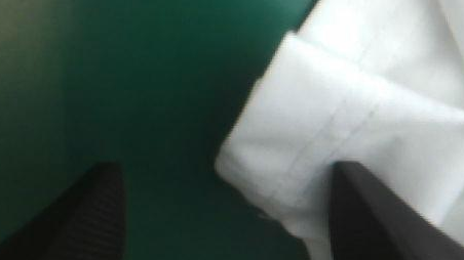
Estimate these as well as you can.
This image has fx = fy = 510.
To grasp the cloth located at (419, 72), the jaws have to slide right.
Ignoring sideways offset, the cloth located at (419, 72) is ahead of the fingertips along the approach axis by 0.7 in.
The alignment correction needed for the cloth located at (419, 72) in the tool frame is 1.8 in to the right and 1.0 in up.
